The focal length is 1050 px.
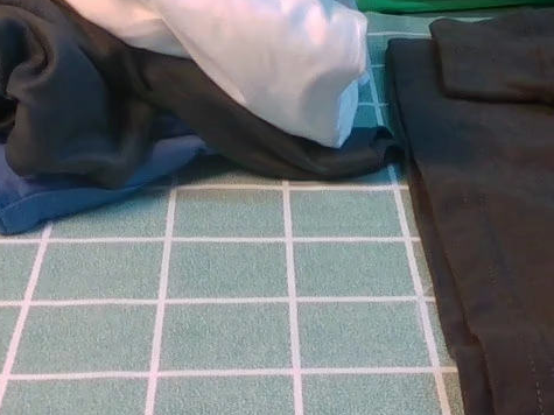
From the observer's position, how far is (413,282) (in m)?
0.395

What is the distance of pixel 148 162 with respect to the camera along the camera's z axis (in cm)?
44.0

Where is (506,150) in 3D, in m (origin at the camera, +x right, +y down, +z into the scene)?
(0.105, -0.026, 0.478)

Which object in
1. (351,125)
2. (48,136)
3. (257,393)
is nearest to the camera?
(257,393)

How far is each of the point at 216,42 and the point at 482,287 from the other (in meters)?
0.141

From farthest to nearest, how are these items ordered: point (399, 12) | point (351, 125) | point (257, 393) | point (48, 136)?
point (399, 12) → point (351, 125) → point (48, 136) → point (257, 393)

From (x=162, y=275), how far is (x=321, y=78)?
0.328 feet

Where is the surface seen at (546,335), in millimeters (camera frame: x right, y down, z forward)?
(96, 46, 370)

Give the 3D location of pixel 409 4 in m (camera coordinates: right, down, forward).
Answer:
(0.077, -0.119, 0.610)

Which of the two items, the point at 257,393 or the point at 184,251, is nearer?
the point at 257,393

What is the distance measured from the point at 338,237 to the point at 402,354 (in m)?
0.074

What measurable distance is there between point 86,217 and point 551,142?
213mm

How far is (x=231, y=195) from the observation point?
0.447 m

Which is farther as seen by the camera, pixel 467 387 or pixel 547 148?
pixel 547 148

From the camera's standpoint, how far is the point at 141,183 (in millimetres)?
439

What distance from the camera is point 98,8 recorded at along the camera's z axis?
417 millimetres

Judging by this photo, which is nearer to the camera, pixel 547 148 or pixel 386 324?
pixel 386 324

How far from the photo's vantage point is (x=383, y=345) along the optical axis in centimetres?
36.5

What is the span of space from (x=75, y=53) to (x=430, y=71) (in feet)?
0.680

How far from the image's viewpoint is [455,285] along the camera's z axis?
0.393m

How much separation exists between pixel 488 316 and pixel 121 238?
0.146 m

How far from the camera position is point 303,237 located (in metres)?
0.420

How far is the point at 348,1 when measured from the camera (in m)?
0.467
